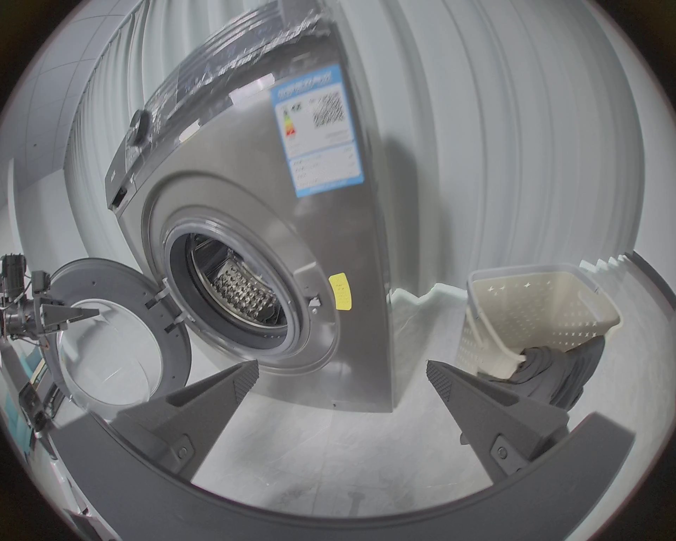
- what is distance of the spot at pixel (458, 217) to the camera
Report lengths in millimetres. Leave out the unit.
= 663
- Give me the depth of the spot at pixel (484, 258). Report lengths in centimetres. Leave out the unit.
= 72
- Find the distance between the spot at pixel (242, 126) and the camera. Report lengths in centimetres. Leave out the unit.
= 14
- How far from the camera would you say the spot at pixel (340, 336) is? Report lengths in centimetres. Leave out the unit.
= 28
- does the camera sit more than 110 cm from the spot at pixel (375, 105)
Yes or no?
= No.
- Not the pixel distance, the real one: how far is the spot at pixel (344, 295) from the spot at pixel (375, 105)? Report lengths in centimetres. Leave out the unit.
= 71
